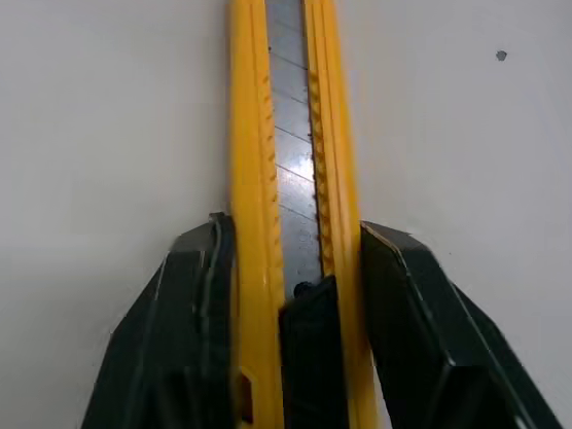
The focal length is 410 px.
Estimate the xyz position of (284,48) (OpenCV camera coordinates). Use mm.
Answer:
(0, -43, 105)

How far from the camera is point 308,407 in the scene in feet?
0.271

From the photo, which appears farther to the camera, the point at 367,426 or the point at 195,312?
the point at 367,426

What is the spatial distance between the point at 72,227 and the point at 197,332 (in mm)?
58

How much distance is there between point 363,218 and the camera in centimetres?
9.6

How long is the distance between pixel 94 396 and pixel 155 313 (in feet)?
0.045

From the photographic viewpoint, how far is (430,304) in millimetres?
63

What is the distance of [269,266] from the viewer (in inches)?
3.50

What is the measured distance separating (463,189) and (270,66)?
0.188 ft

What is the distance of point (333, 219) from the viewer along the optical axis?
9.3cm

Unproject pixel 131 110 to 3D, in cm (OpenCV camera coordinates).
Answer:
(-4.0, -2.7, 10.3)

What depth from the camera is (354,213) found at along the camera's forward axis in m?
0.093

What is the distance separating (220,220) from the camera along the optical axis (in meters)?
0.089

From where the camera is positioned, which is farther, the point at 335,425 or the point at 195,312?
the point at 335,425

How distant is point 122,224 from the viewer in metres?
0.098

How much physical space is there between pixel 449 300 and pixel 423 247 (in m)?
0.014

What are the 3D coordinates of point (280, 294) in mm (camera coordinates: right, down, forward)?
(-1, 18, 89)

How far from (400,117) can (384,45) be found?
0.020 metres

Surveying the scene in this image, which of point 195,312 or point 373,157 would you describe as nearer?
point 195,312

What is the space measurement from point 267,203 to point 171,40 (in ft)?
0.172

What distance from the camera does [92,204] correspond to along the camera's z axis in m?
0.099
